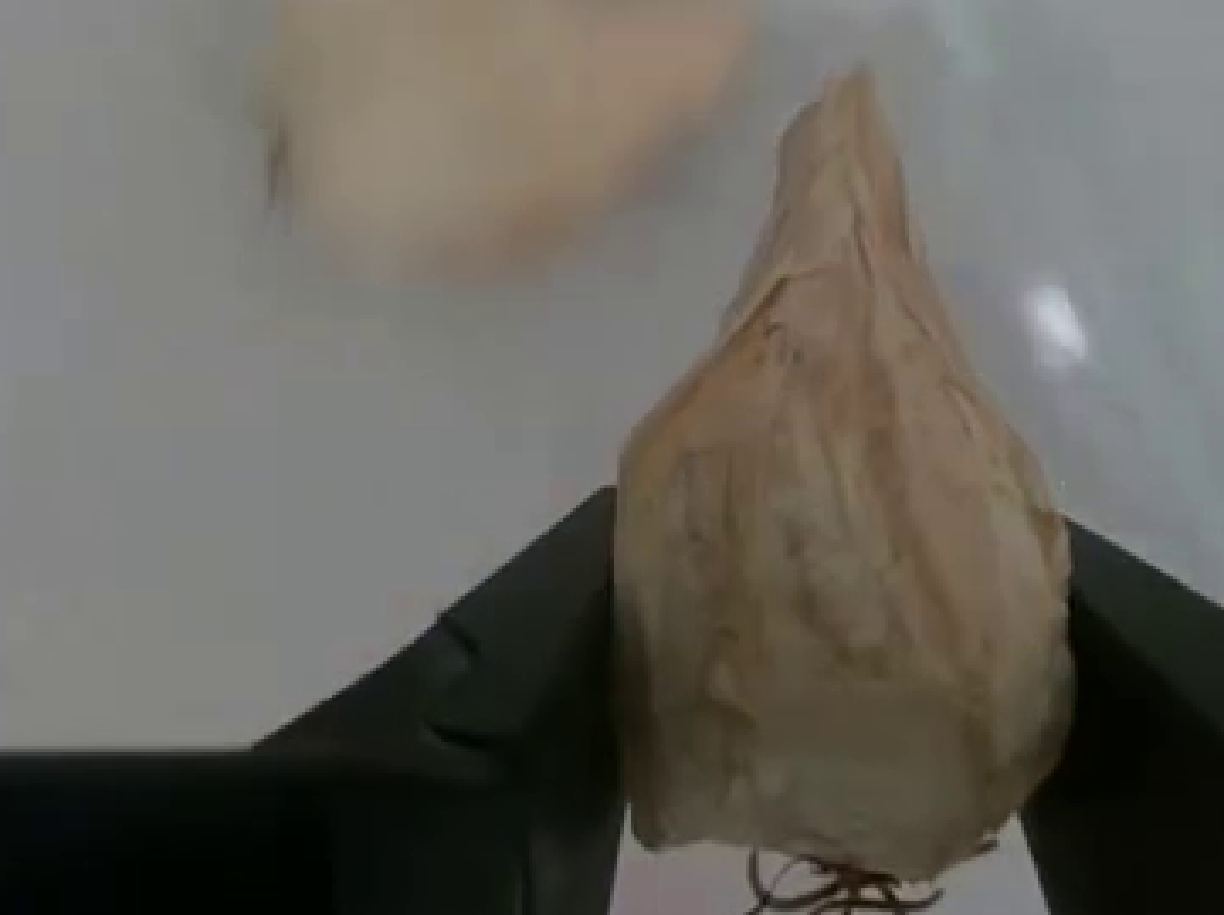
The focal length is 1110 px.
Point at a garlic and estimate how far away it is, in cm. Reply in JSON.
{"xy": [842, 564], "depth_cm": 7.2}
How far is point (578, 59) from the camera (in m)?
0.14
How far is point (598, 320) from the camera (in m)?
0.17
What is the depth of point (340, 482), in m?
0.18
